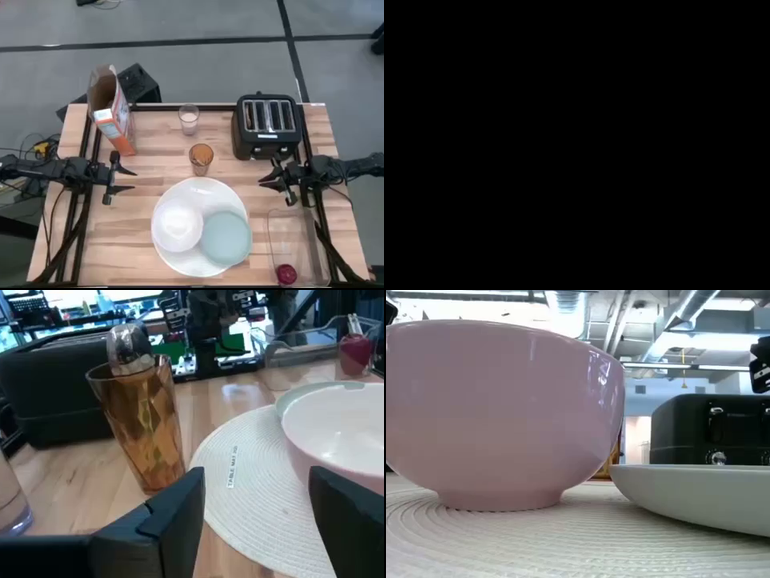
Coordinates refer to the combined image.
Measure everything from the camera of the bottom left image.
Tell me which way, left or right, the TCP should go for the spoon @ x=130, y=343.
Pretty sure it's left.
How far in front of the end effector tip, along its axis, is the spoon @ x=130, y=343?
Around 19.2 cm to go.
